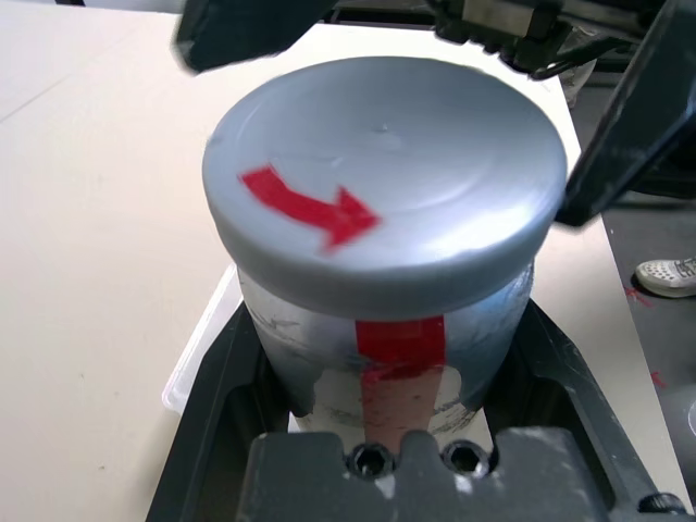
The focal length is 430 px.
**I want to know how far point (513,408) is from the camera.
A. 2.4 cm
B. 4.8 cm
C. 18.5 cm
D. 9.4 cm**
D.

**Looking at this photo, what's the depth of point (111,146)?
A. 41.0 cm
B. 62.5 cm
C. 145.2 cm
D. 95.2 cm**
A.

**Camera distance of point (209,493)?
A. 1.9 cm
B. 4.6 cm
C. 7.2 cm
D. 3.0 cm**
C.

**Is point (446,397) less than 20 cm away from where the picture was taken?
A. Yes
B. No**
A.

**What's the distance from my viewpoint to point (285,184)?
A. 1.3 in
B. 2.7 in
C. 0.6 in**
B.

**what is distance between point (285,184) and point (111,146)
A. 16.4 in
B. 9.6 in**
A.

